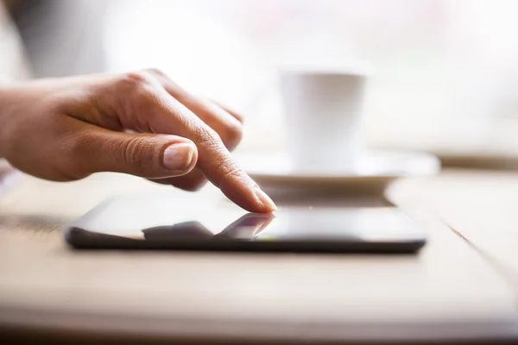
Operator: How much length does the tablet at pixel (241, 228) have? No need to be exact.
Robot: 7 inches
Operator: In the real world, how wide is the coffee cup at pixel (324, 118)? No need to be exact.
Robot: 3 inches
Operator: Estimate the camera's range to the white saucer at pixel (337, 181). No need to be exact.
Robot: 21 inches
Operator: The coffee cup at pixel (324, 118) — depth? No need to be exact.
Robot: 24 inches
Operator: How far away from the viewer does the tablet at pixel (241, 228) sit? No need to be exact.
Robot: 18 inches
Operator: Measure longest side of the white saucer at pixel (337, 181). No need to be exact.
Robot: 5 inches
